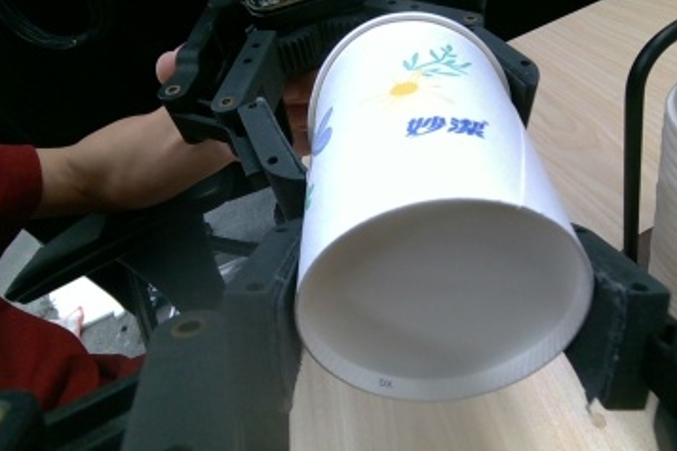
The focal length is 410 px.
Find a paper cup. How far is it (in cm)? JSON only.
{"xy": [447, 282], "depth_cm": 6.4}
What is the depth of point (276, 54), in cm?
14.9
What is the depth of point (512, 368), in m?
0.076
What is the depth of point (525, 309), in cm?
6.9
